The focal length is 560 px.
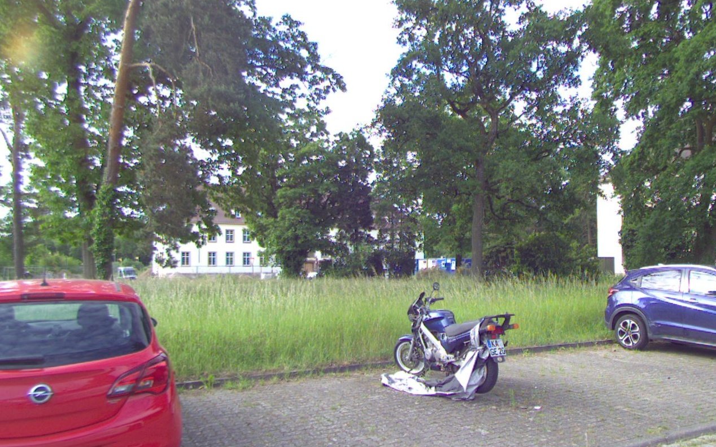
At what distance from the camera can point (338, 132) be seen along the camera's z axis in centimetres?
5697

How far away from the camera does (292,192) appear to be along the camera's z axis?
50623 mm

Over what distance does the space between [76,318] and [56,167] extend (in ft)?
79.7

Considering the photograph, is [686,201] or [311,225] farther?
[311,225]

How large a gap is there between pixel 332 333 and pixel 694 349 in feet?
21.8

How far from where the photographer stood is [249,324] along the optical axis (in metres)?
9.50

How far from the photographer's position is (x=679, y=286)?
31.0ft

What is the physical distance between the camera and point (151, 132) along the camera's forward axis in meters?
21.0

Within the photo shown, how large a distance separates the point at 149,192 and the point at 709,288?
726 inches

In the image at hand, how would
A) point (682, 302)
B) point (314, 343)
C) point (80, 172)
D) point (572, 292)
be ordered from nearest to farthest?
point (314, 343) → point (682, 302) → point (572, 292) → point (80, 172)

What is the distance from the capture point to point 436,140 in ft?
78.2

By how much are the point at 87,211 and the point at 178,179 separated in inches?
266

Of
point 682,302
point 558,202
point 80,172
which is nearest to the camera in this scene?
point 682,302

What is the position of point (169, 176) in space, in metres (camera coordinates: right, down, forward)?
(-7.02, -1.68, 21.46)

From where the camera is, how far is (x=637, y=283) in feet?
33.4

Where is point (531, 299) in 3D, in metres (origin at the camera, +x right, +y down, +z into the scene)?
(3.83, 1.61, 11.99)

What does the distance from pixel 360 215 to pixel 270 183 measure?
10.3 metres

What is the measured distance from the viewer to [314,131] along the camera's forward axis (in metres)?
57.5

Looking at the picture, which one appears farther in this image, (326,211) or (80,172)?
(326,211)

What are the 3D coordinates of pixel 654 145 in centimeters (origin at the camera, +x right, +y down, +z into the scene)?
(1740, -437, 3181)

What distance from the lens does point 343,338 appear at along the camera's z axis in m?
8.91

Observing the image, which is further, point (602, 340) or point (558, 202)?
point (558, 202)

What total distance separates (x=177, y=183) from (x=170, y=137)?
68.9 inches
